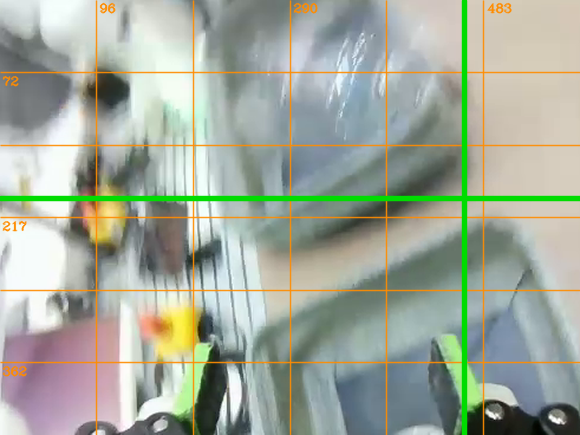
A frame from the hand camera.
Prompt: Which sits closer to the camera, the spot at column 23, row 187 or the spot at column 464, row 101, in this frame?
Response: spot at column 464, row 101

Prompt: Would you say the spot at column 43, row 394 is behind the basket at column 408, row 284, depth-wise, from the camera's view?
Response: Yes.

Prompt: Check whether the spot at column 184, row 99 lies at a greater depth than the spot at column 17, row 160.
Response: No.

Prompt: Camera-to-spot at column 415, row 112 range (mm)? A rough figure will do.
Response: 287

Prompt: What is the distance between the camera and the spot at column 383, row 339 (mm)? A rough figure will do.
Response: 332

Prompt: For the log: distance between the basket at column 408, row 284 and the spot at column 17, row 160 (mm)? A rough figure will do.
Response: 1122

